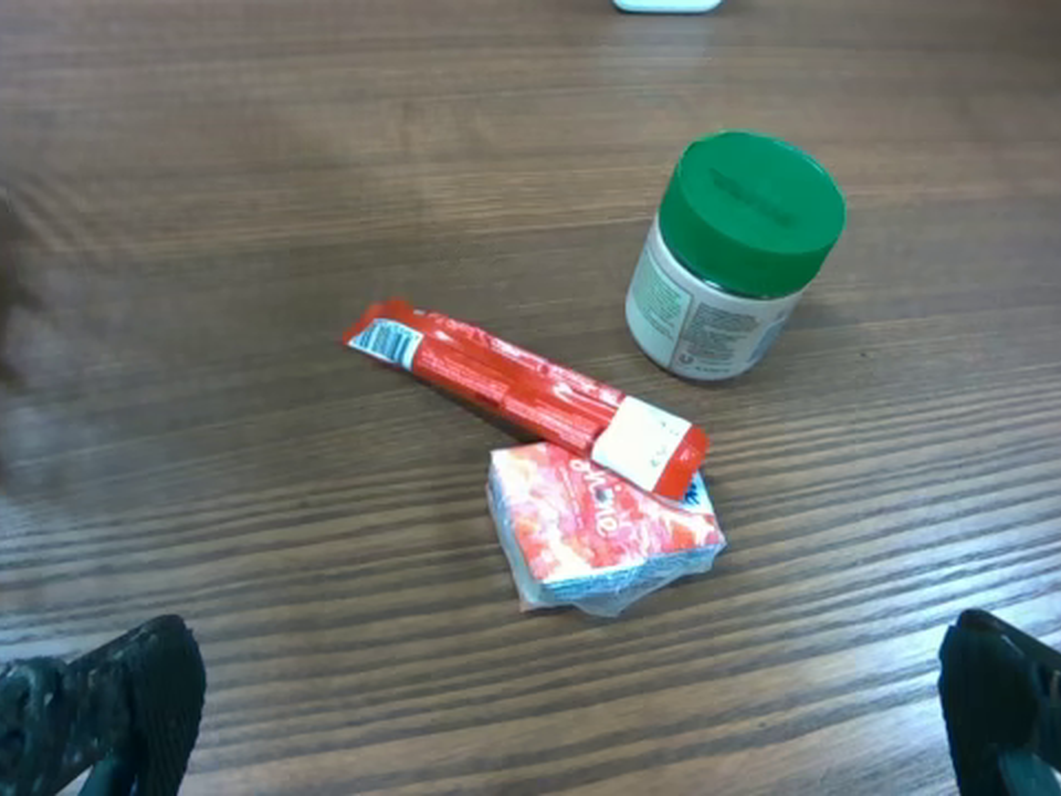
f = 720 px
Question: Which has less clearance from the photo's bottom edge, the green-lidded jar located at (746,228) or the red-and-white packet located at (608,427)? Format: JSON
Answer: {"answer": "the red-and-white packet"}

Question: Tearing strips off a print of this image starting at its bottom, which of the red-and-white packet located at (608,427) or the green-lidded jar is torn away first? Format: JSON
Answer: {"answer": "the red-and-white packet"}

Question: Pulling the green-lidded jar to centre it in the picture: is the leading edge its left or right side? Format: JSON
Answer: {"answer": "left"}

